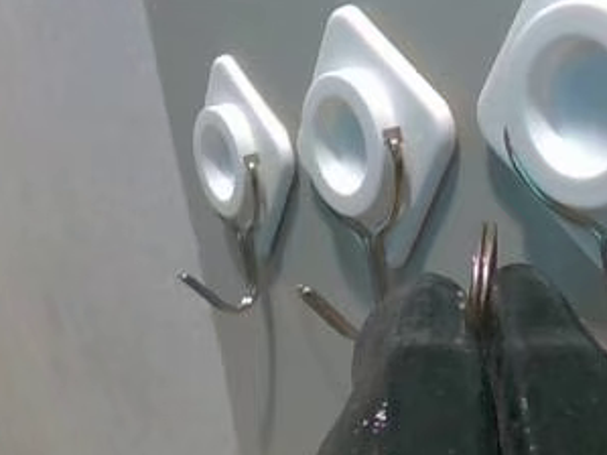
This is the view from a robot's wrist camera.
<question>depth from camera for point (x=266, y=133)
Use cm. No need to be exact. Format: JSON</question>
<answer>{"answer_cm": 20}</answer>
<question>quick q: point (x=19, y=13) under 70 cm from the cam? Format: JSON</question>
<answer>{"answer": true}</answer>
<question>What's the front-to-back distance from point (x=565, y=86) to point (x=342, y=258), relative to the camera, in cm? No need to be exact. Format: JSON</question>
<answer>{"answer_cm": 7}</answer>
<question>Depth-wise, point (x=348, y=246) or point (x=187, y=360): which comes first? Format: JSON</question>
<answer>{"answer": "point (x=348, y=246)"}</answer>
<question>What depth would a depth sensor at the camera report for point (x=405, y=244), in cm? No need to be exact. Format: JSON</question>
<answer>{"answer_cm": 16}</answer>
